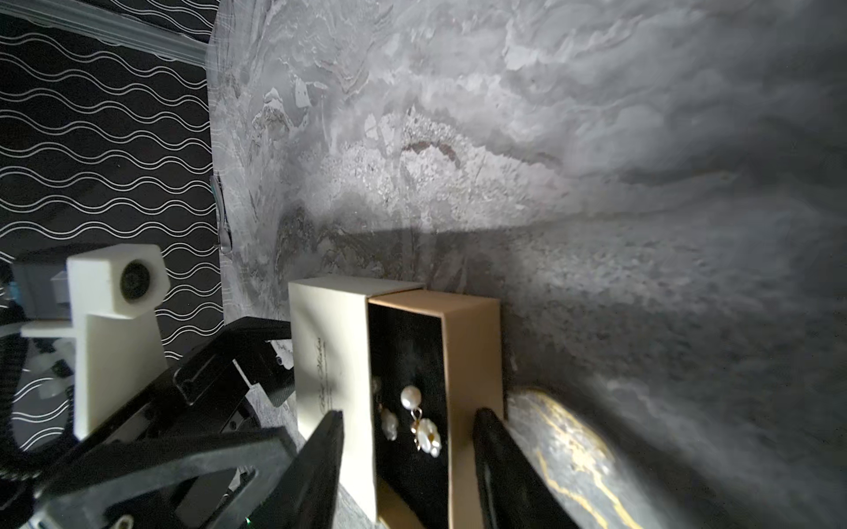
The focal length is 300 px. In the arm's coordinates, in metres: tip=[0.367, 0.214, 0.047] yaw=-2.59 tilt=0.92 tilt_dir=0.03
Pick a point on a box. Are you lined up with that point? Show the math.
Box: at (342, 309)
Where the gripper would land if it went straight down: (412, 427)
Offset right in the picture ≈ -0.053 m
Offset up in the picture ≈ 0.027 m
Picture right, in the arm's axes = (cos(yaw), sin(yaw)) = (cos(-2.59), sin(-2.59)) = (-0.852, -0.524)
Picture up, in the arm's axes = (-sin(yaw), cos(yaw)) = (0.524, -0.852)
Move = offset right · picture right + offset up · picture up = -0.053 · (-0.852, -0.524) + 0.027 · (0.524, -0.852) = (0.059, 0.005) m
Goal = tip + move = (0.367, 0.214) + (0.059, 0.005) = (0.426, 0.219) m
Distance to move = √(0.059² + 0.005²) = 0.059 m
Lined up (within 0.02 m)? 0.059 ≥ 0.02, so no
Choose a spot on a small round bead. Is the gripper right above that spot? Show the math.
Small round bead: at (410, 395)
Where the gripper would land if it went straight down: (412, 427)
Offset right in the picture ≈ -0.019 m
Offset up in the picture ≈ -0.002 m
Picture right, in the arm's axes = (cos(yaw), sin(yaw)) = (cos(-2.59), sin(-2.59)) = (-0.852, -0.524)
Picture up, in the arm's axes = (-sin(yaw), cos(yaw)) = (0.524, -0.852)
Move = offset right · picture right + offset up · picture up = -0.019 · (-0.852, -0.524) + (-0.002) · (0.524, -0.852) = (0.015, 0.012) m
Goal = tip + move = (0.367, 0.214) + (0.015, 0.012) = (0.382, 0.226) m
Distance to move = √(0.015² + 0.012²) = 0.019 m
Lined up (within 0.02 m)? 0.019 < 0.02, so yes
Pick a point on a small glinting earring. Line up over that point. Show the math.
Small glinting earring: at (389, 415)
Where the gripper would land if it went straight down: (412, 427)
Offset right in the picture ≈ -0.036 m
Offset up in the picture ≈ -0.019 m (measured parallel to the ground, though from here the point appears above the landing spot)
Picture right, in the arm's axes = (cos(yaw), sin(yaw)) = (cos(-2.59), sin(-2.59)) = (-0.852, -0.524)
Picture up, in the arm's axes = (-sin(yaw), cos(yaw)) = (0.524, -0.852)
Move = offset right · picture right + offset up · picture up = -0.036 · (-0.852, -0.524) + (-0.019) · (0.524, -0.852) = (0.021, 0.035) m
Goal = tip + move = (0.367, 0.214) + (0.021, 0.035) = (0.388, 0.249) m
Distance to move = √(0.021² + 0.035²) = 0.041 m
Lined up to begin with (within 0.02 m)? 0.041 ≥ 0.02, so no
